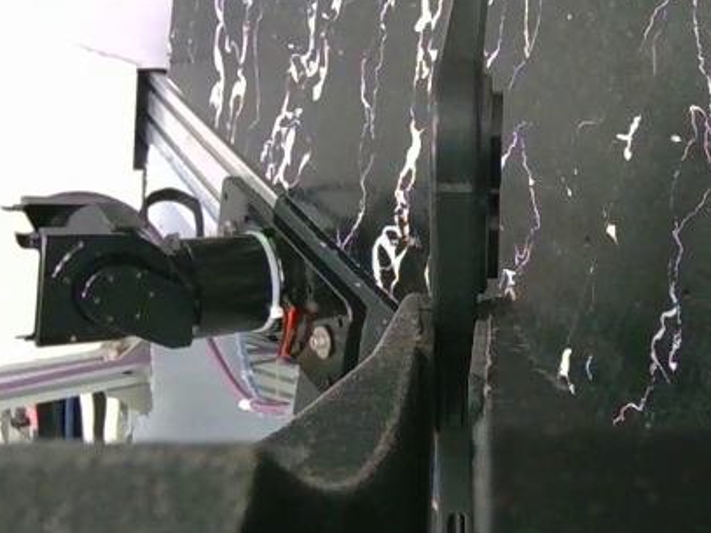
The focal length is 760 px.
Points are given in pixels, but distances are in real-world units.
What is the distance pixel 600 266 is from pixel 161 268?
0.260 meters

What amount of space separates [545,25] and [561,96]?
3.0cm

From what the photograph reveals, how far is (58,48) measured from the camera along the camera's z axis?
68.1 cm

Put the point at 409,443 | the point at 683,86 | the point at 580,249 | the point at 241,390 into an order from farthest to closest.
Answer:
the point at 241,390, the point at 580,249, the point at 683,86, the point at 409,443

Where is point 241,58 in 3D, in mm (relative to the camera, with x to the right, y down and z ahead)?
(-77, -145, 544)

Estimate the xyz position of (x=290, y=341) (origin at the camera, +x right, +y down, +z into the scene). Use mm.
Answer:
(-38, 46, 493)

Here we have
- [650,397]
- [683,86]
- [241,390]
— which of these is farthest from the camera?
[241,390]

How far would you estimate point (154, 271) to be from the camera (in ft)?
1.446

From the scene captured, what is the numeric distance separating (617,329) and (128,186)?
0.598m

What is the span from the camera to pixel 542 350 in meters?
0.301

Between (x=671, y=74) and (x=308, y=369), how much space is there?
317 millimetres

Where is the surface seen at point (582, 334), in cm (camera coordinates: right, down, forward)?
(8.6, 2.6, 28.0)

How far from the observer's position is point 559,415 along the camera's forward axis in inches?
3.32

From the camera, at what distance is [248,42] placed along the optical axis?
1.737 feet

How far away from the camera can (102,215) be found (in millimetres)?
446

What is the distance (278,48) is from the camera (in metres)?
0.490

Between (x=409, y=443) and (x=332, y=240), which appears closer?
(x=409, y=443)

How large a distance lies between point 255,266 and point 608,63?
280 millimetres

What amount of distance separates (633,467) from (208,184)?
0.609 metres

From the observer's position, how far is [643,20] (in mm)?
240

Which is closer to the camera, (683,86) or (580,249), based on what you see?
(683,86)

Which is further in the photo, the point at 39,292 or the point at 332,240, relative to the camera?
the point at 332,240

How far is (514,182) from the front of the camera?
1.002 feet
